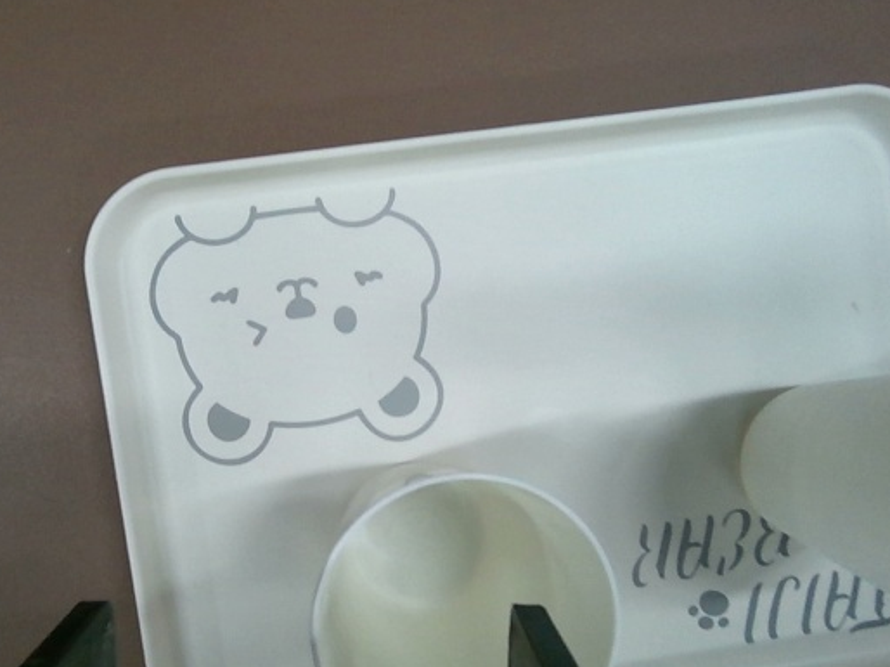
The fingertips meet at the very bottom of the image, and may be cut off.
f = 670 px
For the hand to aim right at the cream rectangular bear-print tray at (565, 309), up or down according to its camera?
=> up
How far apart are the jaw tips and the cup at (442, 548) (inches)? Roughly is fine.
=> about 4 inches
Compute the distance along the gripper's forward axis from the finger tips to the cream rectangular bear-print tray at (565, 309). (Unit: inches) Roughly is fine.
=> about 4 inches
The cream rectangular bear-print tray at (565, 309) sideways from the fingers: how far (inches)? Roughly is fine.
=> 3 inches right
